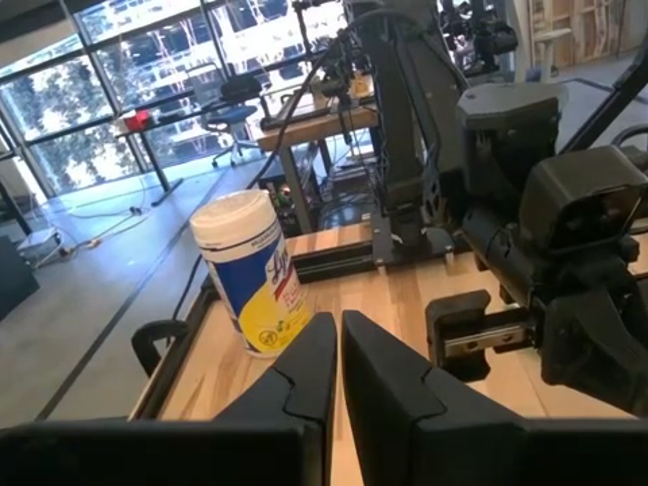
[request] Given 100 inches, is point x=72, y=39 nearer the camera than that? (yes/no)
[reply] no
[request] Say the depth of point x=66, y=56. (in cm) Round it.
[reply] Point x=66, y=56 sits about 453 centimeters away.
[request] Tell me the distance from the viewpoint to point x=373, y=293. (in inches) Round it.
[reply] I'd say 26 inches.
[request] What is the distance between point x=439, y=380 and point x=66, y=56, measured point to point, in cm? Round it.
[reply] It's about 565 centimeters.
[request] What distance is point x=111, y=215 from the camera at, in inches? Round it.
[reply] 182 inches.
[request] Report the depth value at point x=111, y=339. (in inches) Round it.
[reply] Looks like 97 inches.
